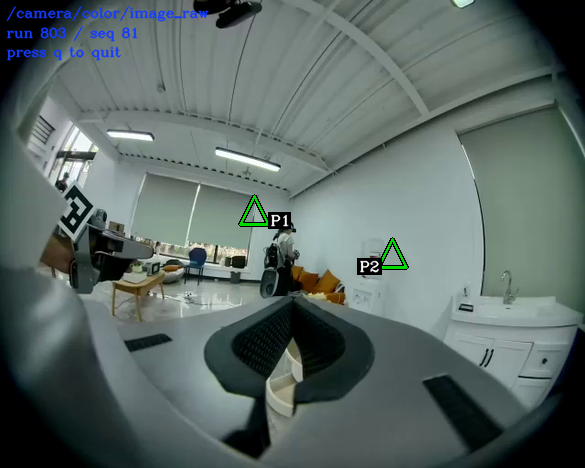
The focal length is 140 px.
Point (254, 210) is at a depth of 13.3 feet.
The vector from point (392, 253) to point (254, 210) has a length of 11.9 feet.
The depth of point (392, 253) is 4.7 feet.
